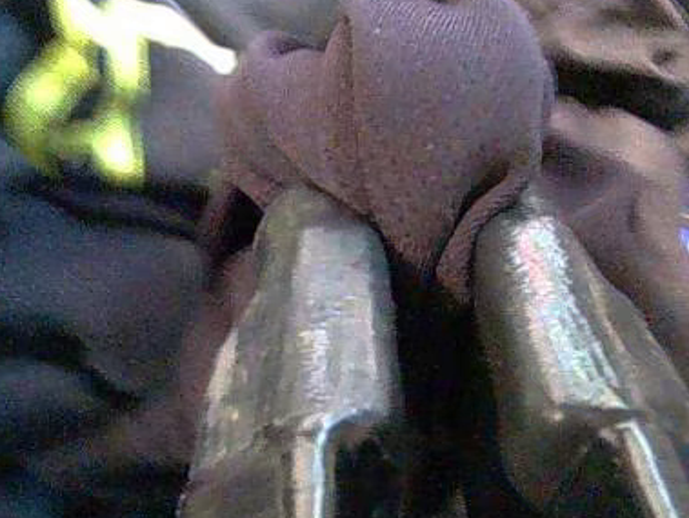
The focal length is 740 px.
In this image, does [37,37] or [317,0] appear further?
[317,0]

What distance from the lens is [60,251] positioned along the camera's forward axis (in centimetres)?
15.5

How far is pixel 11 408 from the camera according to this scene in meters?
0.145

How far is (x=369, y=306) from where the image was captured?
6.4 centimetres

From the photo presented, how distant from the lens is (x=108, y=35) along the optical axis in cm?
15.4

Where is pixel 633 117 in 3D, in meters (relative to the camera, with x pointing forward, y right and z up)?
(0.180, 0.069, 0.034)

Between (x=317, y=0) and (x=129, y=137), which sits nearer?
(x=129, y=137)

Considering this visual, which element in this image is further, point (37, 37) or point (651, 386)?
point (37, 37)

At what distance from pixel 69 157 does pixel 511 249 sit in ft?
0.379

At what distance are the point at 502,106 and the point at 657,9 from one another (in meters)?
0.121

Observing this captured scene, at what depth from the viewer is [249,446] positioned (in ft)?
0.188

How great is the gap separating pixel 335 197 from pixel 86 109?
10.1 cm

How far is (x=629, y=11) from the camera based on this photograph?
6.83 inches

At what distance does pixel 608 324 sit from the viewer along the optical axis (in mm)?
65

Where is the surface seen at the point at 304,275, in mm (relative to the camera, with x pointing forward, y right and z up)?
(66, -4, -1)

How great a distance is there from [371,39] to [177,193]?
106 millimetres

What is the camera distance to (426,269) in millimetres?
75
